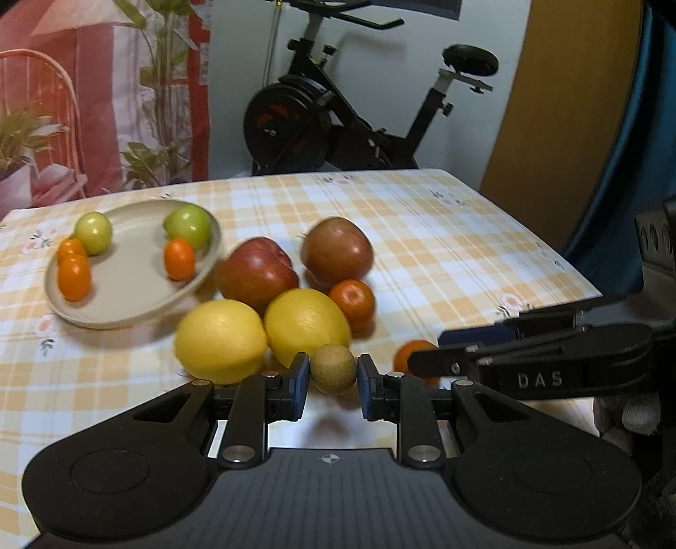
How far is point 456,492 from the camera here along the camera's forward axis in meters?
0.047

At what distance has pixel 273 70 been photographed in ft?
4.568

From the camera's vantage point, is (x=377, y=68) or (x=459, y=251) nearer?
(x=459, y=251)

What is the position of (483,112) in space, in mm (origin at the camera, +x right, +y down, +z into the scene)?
(668, -762, 1112)

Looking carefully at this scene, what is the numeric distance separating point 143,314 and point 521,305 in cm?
37.0

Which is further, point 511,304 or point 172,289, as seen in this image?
point 511,304

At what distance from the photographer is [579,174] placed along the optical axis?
59.8 cm

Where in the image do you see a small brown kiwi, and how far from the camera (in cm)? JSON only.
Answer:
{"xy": [333, 368], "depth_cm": 14.2}

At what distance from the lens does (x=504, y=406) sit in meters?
0.076

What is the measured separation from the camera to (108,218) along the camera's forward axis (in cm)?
30.2

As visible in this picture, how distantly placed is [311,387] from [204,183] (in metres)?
0.372

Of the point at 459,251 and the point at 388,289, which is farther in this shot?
the point at 459,251

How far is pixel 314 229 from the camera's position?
0.276 m

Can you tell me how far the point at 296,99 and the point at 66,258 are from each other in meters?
1.229

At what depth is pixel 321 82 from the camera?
3.634ft

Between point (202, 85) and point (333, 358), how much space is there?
101.9 cm

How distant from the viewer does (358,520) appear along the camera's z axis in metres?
0.042

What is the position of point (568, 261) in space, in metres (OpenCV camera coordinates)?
(0.705, -0.073, 0.739)

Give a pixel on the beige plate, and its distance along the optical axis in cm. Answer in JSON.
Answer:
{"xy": [127, 291], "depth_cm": 25.0}
